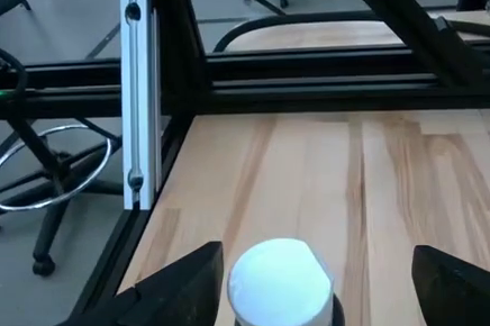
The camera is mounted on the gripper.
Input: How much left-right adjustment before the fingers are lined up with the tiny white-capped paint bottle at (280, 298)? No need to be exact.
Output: Left 1 cm.
